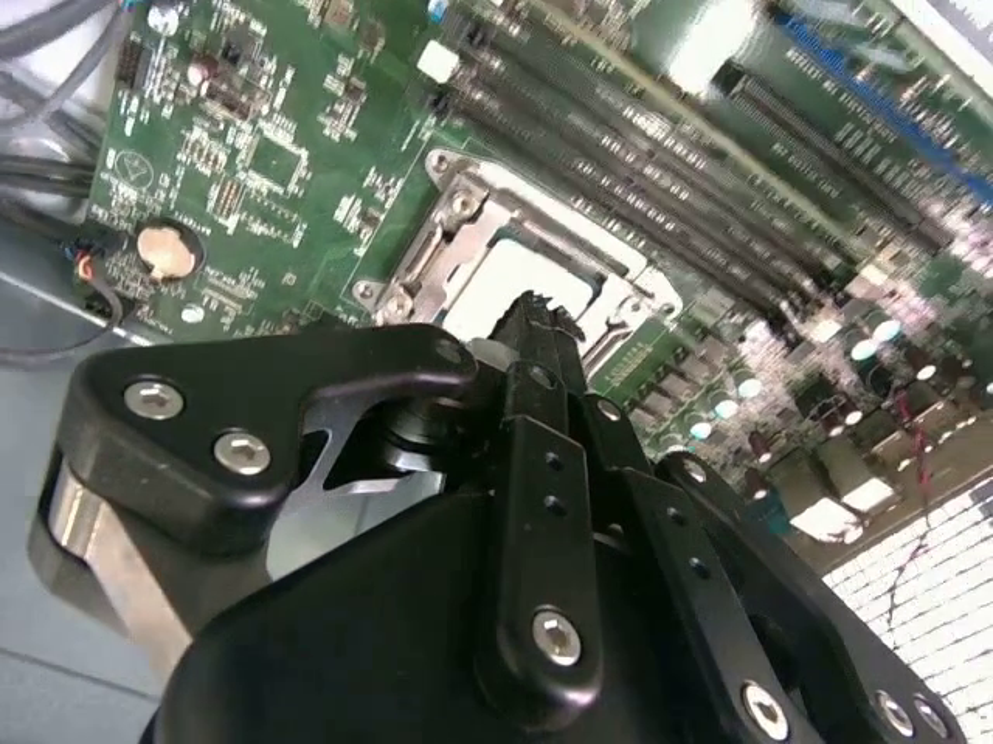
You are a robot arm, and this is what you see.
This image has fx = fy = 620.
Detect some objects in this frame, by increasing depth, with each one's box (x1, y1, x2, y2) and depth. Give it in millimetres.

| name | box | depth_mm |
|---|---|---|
| black cable | [0, 6, 133, 135] | 188 |
| green motherboard | [90, 0, 993, 473] | 189 |
| black cable | [0, 71, 102, 158] | 209 |
| thin red wire | [76, 254, 93, 282] | 214 |
| black cable | [0, 153, 95, 180] | 215 |
| black cable | [0, 273, 124, 367] | 217 |
| black cable | [0, 172, 92, 198] | 219 |
| black cable | [0, 198, 79, 243] | 227 |
| thin red wire | [887, 391, 932, 634] | 230 |

